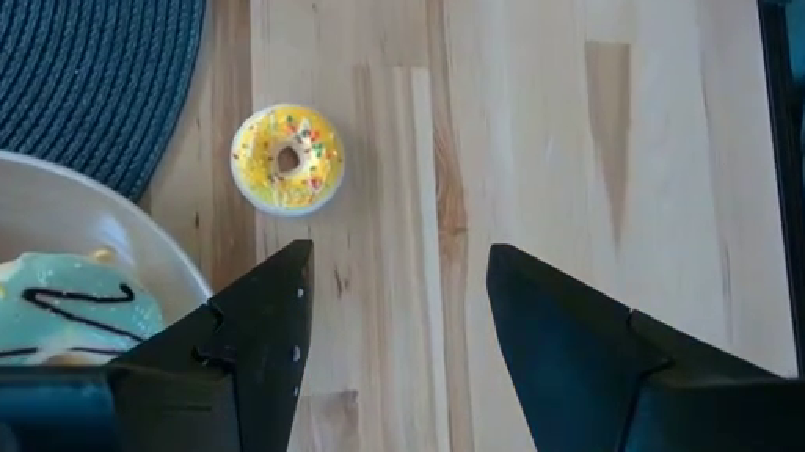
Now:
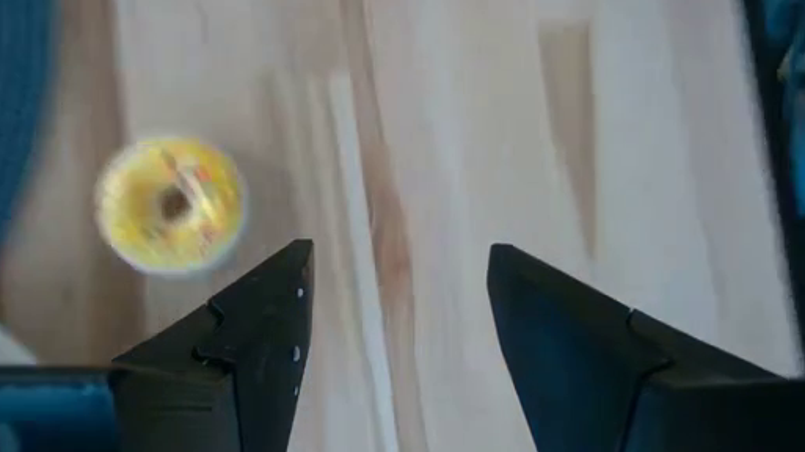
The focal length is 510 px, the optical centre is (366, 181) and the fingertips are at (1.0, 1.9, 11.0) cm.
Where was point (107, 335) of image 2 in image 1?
[227, 256]
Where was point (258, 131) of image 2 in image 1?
[353, 109]
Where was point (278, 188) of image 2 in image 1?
[367, 155]
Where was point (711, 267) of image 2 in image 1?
[723, 271]
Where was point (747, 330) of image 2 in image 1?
[753, 332]
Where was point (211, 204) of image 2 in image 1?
[319, 161]
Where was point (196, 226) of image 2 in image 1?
[307, 177]
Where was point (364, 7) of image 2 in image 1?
[444, 15]
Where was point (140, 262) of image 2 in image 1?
[262, 200]
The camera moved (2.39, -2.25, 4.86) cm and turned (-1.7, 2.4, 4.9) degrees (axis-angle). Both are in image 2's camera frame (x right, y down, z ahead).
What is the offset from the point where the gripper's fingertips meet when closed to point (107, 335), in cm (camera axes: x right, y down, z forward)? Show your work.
Match in image 1: (227, 256)
Lens distortion: small
Corrected for the turn = (227, 256) rotated by (1.7, -2.4, -4.9) degrees = (211, 254)
Disparity in x = 211 − 107 = 104 px
Pixels from centre = 211 − 366 = -155 px
Depth = (focal length × move right − pixels from centre × move ahead) ÷ disparity = (510 × 2.39 − (-155) × 4.86) ÷ 104 = (1218.9 − (-753.3)) ÷ 104 = 1972.2 ÷ 104 = 19.0 cm
Right of the camera = (x − centre x) × depth ÷ focal length = (107 − 366) × 19.0 ÷ 510 = -9.6 cm
Down from the camera = (y − centre y) × depth ÷ focal length = (335 − 181) × 19.0 ÷ 510 = 5.7 cm
Offset = (right, down, depth) − fingertips = (-9.6, 5.7, 19.0) − (1.0, 1.9, 11.0) = (-10.6, 3.8, 8.0) cm
If I closed now, would that point be between the fingertips? no
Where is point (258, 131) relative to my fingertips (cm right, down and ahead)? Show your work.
Match in image 1: (353, 109)
Lens distortion: small
Corrected for the turn = (353, 109) rotated by (1.7, -2.4, -4.9) degrees = (325, 96)
Disparity in x = 325 − 258 = 67 px
Pixels from centre = 325 − 366 = -41 px
Depth = (focal length × move right − pixels from centre × move ahead) ÷ disparity = (510 × 2.39 − (-41) × 4.86) ÷ 67 = (1218.9 − (-199.26)) ÷ 67 = 1418.16 ÷ 67 = 21.2 cm
Right of the camera = (x − centre x) × depth ÷ focal length = (258 − 366) × 21.2 ÷ 510 = -4.5 cm
Down from the camera = (y − centre y) × depth ÷ focal length = (131 − 181) × 21.2 ÷ 510 = -2.1 cm
Offset = (right, down, depth) − fingertips = (-4.5, -2.1, 21.2) − (1.0, 1.9, 11.0) = (-5.5, -4.0, 10.2) cm
If I closed now, would that point be between the fingertips? no
